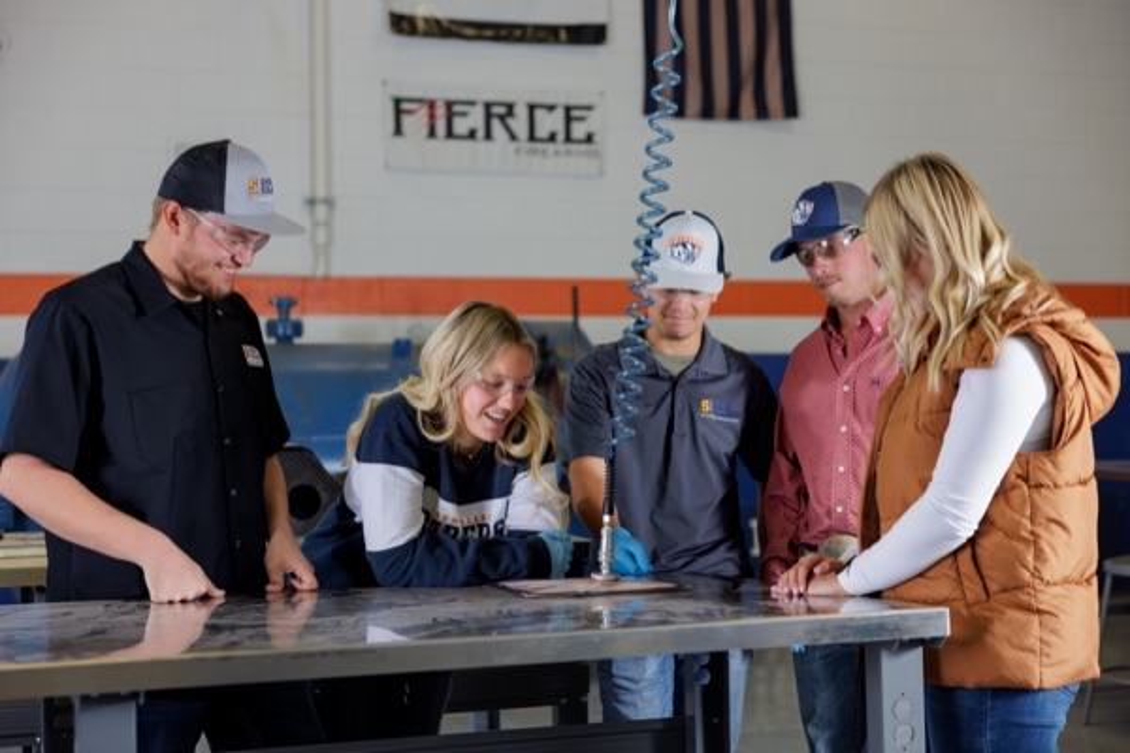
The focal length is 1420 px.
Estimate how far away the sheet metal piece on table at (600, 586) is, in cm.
235.4
